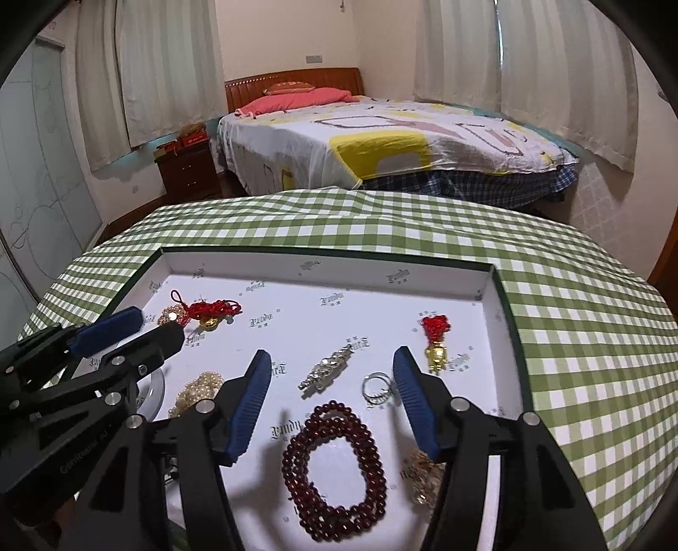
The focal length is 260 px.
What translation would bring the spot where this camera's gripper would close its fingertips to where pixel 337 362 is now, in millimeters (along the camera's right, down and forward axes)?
(3, 10, 38)

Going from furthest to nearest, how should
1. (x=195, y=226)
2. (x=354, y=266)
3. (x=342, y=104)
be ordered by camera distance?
(x=342, y=104) > (x=195, y=226) > (x=354, y=266)

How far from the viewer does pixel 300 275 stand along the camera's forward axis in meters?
0.23

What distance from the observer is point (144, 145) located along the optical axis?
157.3cm

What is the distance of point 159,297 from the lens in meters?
0.24

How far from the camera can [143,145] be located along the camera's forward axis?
156.8 cm

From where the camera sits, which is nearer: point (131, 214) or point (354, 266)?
point (354, 266)

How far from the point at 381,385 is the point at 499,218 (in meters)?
0.35

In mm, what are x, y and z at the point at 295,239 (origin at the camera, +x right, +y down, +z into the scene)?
(-39, -57, 282)

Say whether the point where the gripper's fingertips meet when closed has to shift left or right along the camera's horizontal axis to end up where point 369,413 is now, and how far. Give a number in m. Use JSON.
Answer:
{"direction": "right", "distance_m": 0.022}

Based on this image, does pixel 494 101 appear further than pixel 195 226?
Yes

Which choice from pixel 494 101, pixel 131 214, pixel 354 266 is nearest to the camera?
pixel 354 266

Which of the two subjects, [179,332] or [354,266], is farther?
[354,266]

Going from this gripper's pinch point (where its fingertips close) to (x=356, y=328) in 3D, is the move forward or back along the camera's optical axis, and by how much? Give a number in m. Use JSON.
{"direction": "forward", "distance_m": 0.060}

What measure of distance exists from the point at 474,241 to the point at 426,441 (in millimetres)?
240

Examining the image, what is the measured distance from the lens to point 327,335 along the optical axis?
7.36 inches

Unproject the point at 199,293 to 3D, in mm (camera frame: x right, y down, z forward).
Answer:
(-130, 2, 234)

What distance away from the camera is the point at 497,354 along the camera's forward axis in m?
0.15

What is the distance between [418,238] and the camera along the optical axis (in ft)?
0.83

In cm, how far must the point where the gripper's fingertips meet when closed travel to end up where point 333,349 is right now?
4.9

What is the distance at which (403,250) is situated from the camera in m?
0.25

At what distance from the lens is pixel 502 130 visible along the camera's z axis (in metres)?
0.76

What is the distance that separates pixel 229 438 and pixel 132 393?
0.05 metres

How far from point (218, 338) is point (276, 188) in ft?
2.10

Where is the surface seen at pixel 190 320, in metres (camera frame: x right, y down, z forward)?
(-0.125, 0.027, 0.208)

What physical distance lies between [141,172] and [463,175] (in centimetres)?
249.4

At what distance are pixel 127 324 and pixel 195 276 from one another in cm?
13.0
